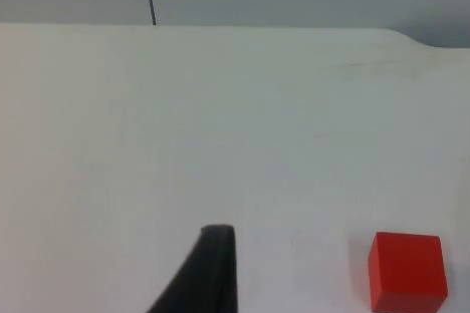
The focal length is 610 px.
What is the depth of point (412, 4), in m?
0.68
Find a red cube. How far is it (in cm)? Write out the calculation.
Pixel: (409, 273)
Endpoints: (369, 274), (445, 274)
Apparent span = 445 - 369 = 76 px
Physical span ≈ 5.9 cm
Distance from the camera = focal length · physical span / apparent span = 610 · 5.9 / 76 = 47.4 cm
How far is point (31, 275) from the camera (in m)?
0.51
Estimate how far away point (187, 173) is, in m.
0.58
